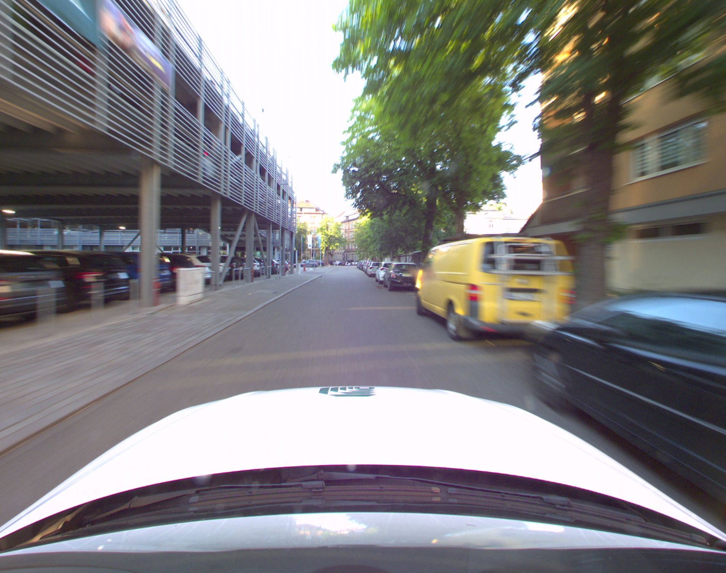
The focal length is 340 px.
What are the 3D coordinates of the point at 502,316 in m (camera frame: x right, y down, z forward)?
(2.32, 0.48, 5.91)

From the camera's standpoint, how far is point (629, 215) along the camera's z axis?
429 inches

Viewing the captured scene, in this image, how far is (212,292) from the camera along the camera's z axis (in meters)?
13.9

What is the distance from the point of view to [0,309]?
20.9 ft

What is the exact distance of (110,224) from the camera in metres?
29.5

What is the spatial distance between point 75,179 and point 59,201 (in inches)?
290

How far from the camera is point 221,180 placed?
47.3ft

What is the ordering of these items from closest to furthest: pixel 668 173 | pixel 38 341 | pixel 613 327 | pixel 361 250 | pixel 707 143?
pixel 613 327
pixel 38 341
pixel 707 143
pixel 668 173
pixel 361 250

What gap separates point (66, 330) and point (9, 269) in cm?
168

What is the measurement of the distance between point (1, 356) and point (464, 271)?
7.47 m

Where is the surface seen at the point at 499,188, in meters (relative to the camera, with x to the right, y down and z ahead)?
(8.33, -6.00, 21.00)

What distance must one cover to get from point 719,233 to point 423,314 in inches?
304

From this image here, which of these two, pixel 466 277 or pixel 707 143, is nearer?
pixel 466 277

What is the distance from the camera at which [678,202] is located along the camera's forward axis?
935 cm

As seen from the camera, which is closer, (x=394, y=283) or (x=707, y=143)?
(x=707, y=143)

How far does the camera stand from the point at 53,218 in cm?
2869

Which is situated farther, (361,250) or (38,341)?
(361,250)

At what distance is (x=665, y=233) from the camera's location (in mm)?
10694

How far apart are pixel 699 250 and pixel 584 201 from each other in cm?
426

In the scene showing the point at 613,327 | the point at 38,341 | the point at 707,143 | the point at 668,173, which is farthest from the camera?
the point at 668,173

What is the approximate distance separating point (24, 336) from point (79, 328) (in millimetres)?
858

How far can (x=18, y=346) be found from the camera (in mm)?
5431

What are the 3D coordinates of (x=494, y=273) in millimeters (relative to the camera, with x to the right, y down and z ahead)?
(2239, -241, 5985)
